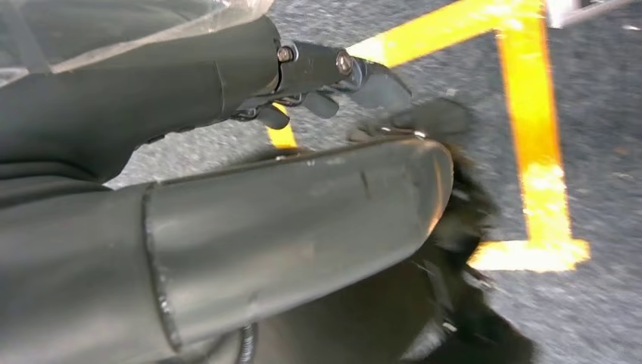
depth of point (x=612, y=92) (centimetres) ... 49
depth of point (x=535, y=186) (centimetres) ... 58
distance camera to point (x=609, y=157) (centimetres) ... 52
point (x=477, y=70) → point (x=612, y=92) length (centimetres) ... 20
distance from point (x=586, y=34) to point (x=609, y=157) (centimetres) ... 20
